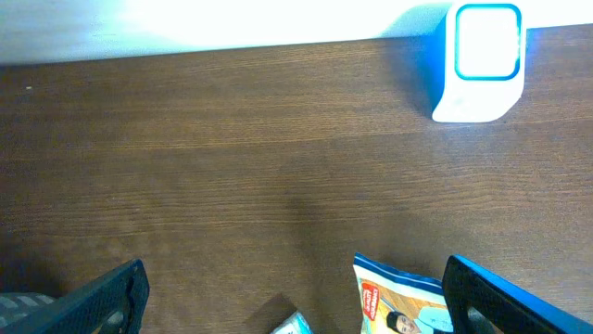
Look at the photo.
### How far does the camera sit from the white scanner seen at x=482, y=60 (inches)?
13.3 in.

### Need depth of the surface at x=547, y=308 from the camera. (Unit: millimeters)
65 mm.

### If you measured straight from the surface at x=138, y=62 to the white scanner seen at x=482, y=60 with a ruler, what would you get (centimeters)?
45.0 cm.

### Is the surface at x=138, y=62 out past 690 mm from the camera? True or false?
False.

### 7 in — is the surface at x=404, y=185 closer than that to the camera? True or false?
False.

